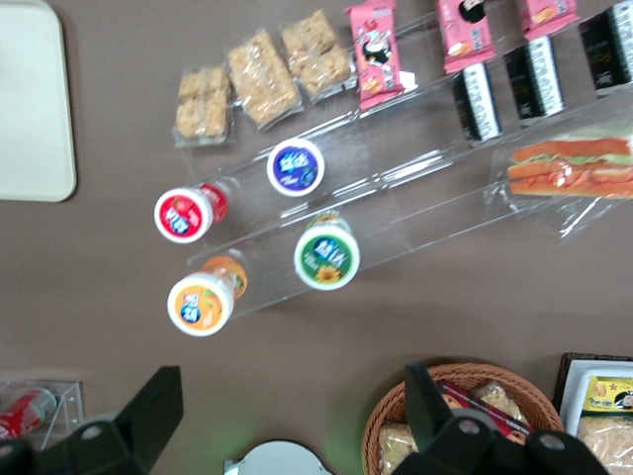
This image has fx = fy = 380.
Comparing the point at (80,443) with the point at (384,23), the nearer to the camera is the point at (80,443).
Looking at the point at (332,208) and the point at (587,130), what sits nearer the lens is the point at (587,130).
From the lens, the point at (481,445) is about 3.5 inches away.
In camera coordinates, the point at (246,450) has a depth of 24.8 inches.
